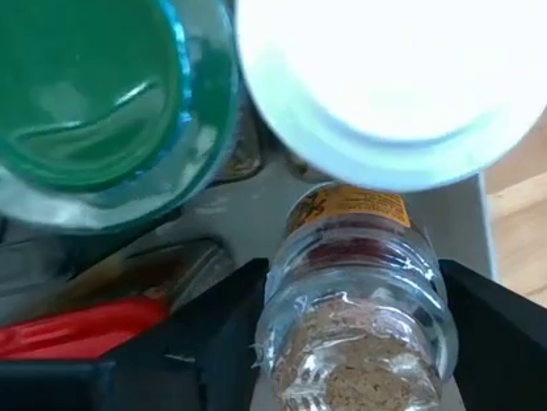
[request] If I'm looking through this camera, how far away is the spot at pixel <196, 251>?
A: 7.7 cm B: 16.9 cm
[reply] B
[request] Please give distance of the spot at pixel <323, 376> from the white lid at <405, 63>.
A: 5.1 cm B: 2.5 cm
[reply] A
[request] Need the camera-distance difference: the spot at pixel <378, 276> minus the white lid at <405, 63>.
[reply] 2.4 cm
[request] What is the depth value of the spot at pixel <323, 376>?
A: 7.1 cm B: 12.7 cm
[reply] A
[request] Tell me the distance between the camera and the spot at pixel <318, 208>.
A: 10.3 cm B: 16.6 cm
[reply] A
[request] Determine whether the spot at pixel <327, 259> is positioned farther from the camera than the spot at pixel <499, 164>.
A: Yes B: No
[reply] B
